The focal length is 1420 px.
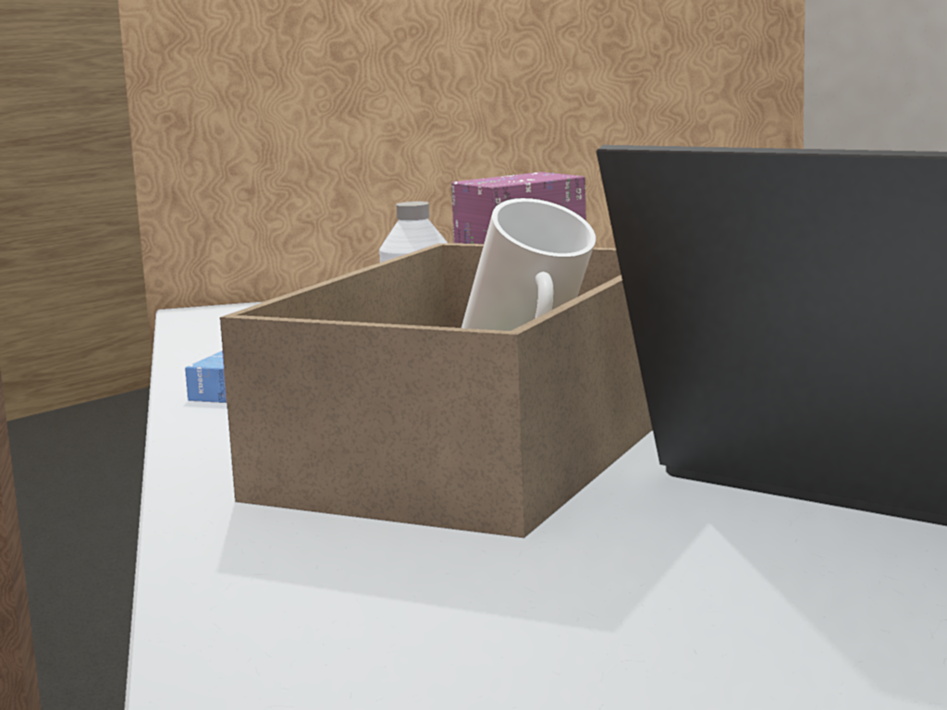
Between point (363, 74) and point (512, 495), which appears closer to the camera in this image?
point (512, 495)

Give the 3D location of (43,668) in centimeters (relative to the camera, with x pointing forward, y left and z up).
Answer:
(279.6, 84.4, -61.7)

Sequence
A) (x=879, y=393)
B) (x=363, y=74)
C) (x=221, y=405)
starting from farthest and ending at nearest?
(x=363, y=74)
(x=221, y=405)
(x=879, y=393)

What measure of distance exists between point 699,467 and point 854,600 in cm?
19.8

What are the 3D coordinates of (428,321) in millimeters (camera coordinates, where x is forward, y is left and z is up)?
(1115, 35, 26)

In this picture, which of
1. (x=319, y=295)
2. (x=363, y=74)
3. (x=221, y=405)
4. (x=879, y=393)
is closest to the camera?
(x=879, y=393)

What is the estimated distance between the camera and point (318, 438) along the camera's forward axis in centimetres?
86.3

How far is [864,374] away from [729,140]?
0.910m

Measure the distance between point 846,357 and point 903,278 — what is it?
64 millimetres

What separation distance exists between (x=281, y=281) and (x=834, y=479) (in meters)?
0.876

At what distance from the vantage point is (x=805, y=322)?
0.793m

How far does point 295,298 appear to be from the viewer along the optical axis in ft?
3.079

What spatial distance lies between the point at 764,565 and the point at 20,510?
3.295m

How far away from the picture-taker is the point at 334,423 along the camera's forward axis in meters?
0.855

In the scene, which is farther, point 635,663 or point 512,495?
point 512,495

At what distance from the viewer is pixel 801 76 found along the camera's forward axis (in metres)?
1.657

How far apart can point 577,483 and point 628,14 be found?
85.6 centimetres

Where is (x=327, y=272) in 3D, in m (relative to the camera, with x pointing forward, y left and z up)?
(1.595, 0.163, 0.093)

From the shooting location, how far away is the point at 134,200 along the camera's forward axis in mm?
4899

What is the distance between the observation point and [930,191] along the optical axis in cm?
70.9

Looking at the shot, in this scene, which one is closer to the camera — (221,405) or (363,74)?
(221,405)

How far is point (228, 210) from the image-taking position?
1.559 m

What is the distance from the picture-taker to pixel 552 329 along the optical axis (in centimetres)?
83.6
